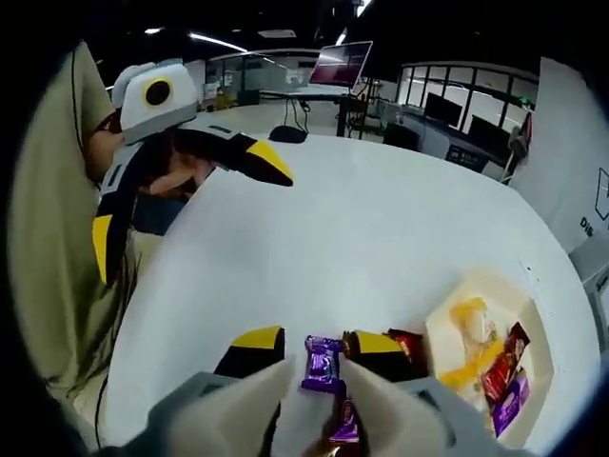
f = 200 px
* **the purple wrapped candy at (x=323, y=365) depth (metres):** 0.120
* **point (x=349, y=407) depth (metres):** 0.096
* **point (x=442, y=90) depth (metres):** 2.959
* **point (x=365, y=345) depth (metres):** 0.089
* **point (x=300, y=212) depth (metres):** 0.250
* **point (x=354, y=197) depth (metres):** 0.287
